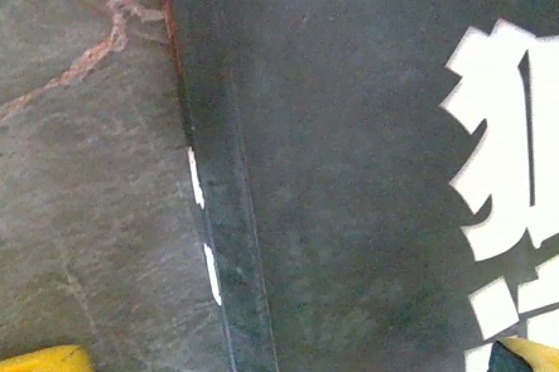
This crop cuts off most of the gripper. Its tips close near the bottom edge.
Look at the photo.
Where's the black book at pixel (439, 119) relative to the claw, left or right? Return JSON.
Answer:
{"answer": "right"}
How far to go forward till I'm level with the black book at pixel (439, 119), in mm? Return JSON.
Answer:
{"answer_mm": 19}
